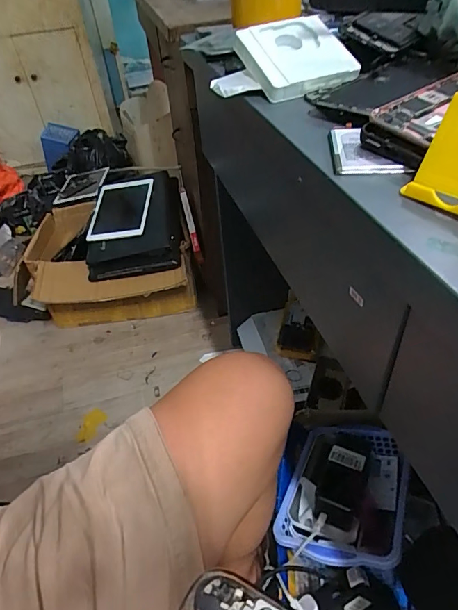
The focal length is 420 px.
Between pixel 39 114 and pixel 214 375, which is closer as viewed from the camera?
pixel 214 375

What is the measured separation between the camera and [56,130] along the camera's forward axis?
1.79 m

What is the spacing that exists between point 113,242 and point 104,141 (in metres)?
0.77

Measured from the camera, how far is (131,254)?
1114mm

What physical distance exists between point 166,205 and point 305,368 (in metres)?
0.61

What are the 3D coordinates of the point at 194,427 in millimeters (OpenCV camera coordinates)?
(-32, 113, 391)

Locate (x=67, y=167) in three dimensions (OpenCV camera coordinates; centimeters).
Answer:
(-61.7, -52.5, 158.6)

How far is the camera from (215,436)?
1.283ft

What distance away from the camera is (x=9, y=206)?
63.83 inches

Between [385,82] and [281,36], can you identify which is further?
[281,36]

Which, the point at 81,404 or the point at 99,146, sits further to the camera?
the point at 99,146

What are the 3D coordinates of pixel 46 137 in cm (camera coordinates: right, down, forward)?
(-79.9, -73.4, 181.3)

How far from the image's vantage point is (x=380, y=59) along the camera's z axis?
1.366 ft

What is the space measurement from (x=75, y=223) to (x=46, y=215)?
115 millimetres

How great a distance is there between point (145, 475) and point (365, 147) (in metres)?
0.32

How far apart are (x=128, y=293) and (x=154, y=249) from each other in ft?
0.45

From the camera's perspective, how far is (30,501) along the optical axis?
36.8 cm

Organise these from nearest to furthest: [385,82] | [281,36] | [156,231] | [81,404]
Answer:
1. [385,82]
2. [281,36]
3. [81,404]
4. [156,231]

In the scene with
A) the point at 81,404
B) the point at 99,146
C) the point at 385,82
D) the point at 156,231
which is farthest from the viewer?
the point at 99,146

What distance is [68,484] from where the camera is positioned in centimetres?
36.0

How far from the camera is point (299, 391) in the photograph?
914 mm

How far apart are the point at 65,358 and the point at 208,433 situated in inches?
34.16

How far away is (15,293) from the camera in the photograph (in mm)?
1162
